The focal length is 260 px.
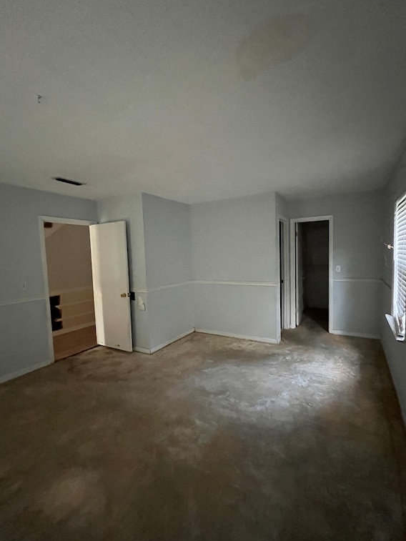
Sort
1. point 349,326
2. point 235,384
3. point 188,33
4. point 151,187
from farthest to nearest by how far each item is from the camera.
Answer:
point 349,326, point 151,187, point 235,384, point 188,33

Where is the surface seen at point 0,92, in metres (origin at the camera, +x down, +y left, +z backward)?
(-0.96, 1.09, -1.43)

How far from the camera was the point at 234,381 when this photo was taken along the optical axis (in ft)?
9.62

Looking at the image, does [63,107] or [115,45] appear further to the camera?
[63,107]

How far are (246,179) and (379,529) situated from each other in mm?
3169

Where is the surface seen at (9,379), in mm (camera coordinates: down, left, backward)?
(1351, 2379, -3242)

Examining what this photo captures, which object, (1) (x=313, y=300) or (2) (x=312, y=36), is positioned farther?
(1) (x=313, y=300)

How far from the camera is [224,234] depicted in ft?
14.7

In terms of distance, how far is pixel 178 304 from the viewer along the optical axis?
454 cm

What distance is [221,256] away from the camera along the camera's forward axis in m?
4.56

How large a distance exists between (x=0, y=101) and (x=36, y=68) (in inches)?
17.6

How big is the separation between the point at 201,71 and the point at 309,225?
5.52m

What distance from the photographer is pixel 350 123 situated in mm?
1804

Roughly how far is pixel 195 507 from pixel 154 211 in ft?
11.4

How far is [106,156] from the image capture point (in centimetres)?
235

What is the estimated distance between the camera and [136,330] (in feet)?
13.3

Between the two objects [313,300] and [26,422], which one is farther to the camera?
[313,300]

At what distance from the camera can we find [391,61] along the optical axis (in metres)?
1.20

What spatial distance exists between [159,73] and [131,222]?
275cm

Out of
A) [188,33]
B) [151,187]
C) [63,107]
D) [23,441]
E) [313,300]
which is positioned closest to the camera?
[188,33]

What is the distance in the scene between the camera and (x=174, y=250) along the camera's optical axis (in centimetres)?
444

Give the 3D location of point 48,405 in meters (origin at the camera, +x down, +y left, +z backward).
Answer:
(1.38, 1.57, -2.66)

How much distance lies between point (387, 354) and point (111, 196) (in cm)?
449
